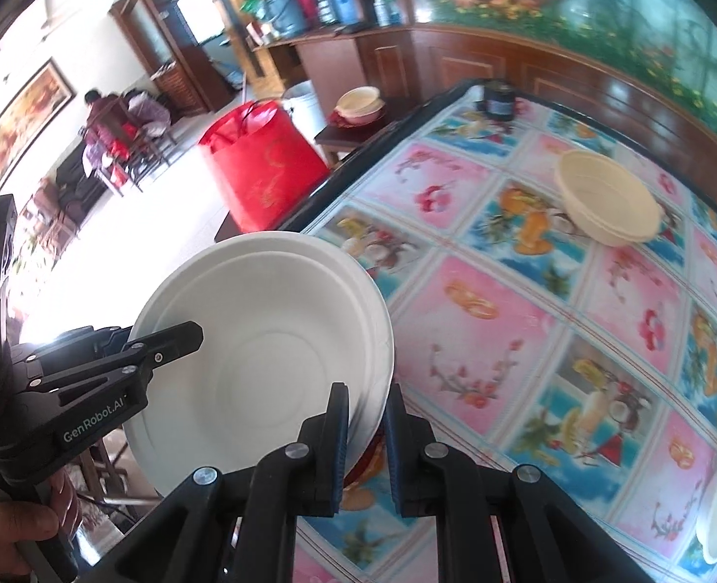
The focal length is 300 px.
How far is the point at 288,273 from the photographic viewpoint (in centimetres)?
16.0

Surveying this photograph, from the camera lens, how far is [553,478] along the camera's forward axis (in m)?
0.164

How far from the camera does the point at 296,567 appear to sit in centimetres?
16.8

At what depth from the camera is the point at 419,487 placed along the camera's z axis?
0.063 meters

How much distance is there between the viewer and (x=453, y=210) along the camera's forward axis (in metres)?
0.307

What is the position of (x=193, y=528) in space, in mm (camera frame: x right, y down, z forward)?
(-36, 50, 43)

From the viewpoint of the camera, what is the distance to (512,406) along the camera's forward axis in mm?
202

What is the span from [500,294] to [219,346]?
228 mm

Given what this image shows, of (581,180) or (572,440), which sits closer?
(572,440)

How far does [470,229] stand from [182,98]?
13.279 feet

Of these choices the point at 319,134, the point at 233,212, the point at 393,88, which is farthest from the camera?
the point at 393,88

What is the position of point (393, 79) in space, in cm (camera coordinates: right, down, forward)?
(15.2, -96.1, 112.5)

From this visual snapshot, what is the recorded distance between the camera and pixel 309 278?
15.6cm

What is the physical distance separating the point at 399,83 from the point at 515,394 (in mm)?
1392

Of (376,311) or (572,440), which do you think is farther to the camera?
(572,440)

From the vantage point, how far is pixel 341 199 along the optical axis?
0.353 metres

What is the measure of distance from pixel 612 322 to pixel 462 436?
17.7cm

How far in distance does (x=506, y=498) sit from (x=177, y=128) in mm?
4199

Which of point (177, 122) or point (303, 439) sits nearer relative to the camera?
point (303, 439)

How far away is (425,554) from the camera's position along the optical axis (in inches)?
6.28

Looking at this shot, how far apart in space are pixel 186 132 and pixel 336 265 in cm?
360.4

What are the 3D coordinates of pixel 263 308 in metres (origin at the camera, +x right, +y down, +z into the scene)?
(-0.056, 0.009, 0.174)

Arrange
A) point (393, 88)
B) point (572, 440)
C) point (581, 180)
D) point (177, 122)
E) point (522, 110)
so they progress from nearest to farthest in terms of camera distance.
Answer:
point (572, 440) → point (581, 180) → point (522, 110) → point (393, 88) → point (177, 122)
